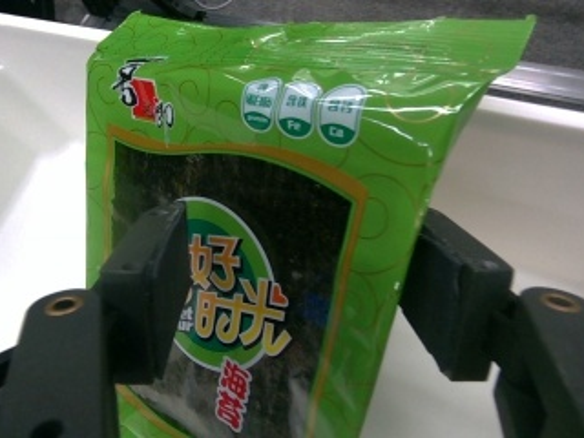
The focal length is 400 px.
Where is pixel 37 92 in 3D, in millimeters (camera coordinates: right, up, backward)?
(-118, 59, -175)

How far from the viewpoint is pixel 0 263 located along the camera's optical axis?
0.192 m

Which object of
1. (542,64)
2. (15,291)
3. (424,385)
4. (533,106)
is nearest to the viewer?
(533,106)

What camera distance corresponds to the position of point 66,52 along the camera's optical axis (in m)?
0.140

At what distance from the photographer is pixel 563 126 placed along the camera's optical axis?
96 mm

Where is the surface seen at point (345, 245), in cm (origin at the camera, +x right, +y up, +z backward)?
(1.0, -0.5, -7.9)

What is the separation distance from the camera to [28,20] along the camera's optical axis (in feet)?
0.455

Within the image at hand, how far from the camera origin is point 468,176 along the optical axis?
12.3 centimetres

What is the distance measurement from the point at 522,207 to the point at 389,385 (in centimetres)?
7.8

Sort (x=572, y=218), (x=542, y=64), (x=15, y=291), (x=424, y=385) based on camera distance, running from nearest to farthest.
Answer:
(x=572, y=218)
(x=424, y=385)
(x=15, y=291)
(x=542, y=64)

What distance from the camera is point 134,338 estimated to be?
7.0 centimetres

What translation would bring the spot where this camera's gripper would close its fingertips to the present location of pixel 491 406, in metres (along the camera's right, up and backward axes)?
(0.069, -0.059, -0.031)

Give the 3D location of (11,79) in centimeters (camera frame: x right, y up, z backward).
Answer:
(-12.6, 6.3, -17.0)

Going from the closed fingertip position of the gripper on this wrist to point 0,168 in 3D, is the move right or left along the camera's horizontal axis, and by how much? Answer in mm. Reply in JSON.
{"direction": "left", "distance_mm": 149}

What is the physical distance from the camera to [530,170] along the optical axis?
112 mm

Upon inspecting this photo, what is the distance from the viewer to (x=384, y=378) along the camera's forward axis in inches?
5.99

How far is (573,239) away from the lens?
131mm

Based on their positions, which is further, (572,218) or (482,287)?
(572,218)

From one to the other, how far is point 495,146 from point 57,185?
8.11 inches

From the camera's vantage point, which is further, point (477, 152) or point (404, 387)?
point (404, 387)

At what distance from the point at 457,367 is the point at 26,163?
22.2cm

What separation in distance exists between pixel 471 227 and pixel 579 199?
3.6 cm

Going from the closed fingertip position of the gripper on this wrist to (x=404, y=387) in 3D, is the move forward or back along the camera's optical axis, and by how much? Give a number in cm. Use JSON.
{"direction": "forward", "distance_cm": 3.7}

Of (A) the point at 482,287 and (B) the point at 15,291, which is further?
(B) the point at 15,291

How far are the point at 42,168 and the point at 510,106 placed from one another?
21.9 cm

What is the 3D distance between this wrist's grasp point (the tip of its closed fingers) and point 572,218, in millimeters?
82
